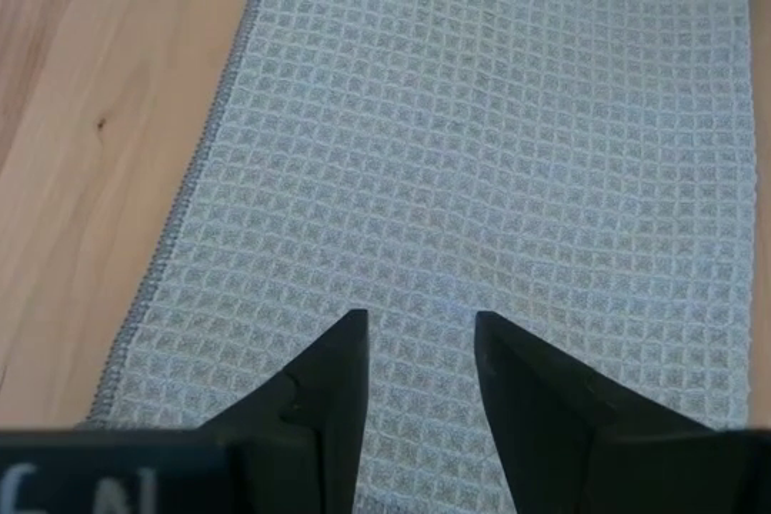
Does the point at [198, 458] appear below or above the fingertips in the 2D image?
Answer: below
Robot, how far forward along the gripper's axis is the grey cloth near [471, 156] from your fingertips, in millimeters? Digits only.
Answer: 81
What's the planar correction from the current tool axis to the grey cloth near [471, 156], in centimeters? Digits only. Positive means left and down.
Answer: (-2.1, -2.9)
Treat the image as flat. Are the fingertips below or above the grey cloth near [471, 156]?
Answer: below
